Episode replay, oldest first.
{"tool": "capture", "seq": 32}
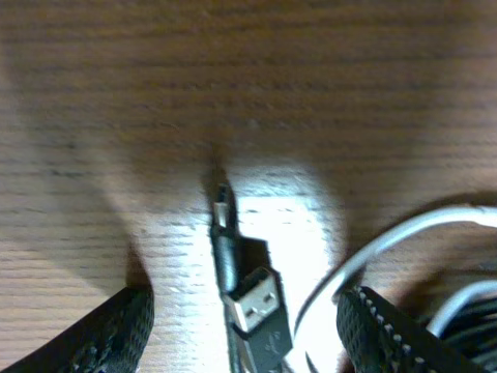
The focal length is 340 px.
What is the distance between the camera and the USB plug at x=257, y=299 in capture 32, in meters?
Estimated at 0.088 metres.

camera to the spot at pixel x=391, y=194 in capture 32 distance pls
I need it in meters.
Depth: 0.081 metres.

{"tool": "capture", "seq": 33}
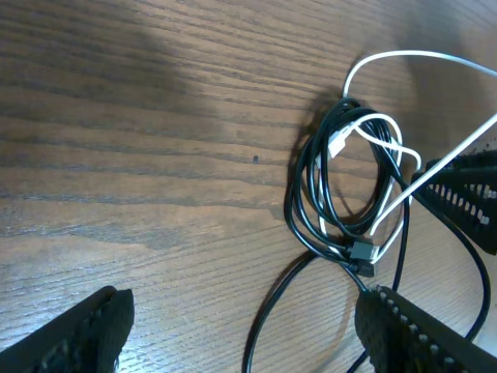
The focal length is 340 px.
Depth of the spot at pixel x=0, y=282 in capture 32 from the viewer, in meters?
0.090 metres or so.

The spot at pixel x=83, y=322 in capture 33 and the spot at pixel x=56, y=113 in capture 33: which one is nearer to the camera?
It looks like the spot at pixel x=83, y=322 in capture 33 is nearer.

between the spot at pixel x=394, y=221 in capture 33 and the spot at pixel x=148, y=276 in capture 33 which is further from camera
Looks like the spot at pixel x=394, y=221 in capture 33.

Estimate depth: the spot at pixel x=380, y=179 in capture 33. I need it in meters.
It's roughly 0.282 metres from the lens.

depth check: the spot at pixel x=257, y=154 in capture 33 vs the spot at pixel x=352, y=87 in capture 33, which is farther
The spot at pixel x=352, y=87 in capture 33 is deeper.

